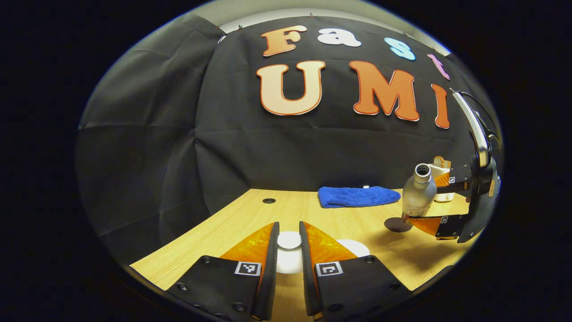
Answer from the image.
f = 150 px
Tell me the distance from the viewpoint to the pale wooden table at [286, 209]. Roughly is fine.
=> Roughly 48 centimeters
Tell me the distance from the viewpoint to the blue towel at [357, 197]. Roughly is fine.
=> Roughly 50 centimeters
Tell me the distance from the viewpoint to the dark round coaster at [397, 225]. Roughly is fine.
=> Roughly 28 centimeters
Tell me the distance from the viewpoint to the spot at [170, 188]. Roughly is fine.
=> Roughly 44 centimeters
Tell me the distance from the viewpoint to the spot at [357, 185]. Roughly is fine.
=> Roughly 62 centimeters
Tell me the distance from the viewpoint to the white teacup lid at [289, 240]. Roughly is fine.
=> Roughly 11 centimeters
